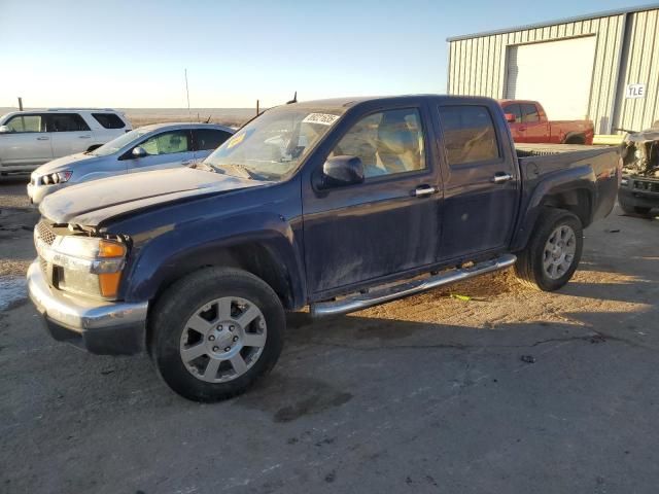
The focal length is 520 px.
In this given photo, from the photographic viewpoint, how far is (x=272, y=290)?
3354 millimetres

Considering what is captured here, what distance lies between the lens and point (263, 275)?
140 inches

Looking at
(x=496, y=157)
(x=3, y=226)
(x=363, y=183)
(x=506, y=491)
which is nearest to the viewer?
(x=506, y=491)

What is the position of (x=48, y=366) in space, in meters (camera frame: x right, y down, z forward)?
(-2.01, 0.86, 3.74)

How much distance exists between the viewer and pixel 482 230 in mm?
4512

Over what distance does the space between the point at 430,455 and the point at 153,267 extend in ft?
5.97

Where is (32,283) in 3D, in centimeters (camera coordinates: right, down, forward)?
(-196, 24, 345)

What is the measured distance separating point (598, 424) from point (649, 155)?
22.5 ft

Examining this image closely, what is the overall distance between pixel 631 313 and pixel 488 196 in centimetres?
171

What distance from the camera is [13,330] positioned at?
14.3ft

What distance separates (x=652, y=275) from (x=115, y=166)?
7776 millimetres

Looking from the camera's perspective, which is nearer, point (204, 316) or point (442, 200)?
point (204, 316)

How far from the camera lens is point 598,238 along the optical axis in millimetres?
7488

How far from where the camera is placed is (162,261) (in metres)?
2.96

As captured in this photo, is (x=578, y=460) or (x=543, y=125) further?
(x=543, y=125)

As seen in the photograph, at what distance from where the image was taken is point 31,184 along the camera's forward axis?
9141 millimetres

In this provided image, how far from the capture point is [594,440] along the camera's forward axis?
2861 mm

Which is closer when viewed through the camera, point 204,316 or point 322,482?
point 322,482

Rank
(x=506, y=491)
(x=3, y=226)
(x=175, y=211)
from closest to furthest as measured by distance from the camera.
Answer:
(x=506, y=491), (x=175, y=211), (x=3, y=226)

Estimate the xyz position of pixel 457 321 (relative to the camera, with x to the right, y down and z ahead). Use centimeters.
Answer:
(111, 64, 452)

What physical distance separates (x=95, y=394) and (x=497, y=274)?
4235mm

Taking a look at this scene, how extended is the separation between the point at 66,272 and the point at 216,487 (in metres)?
1.56

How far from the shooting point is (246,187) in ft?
11.0
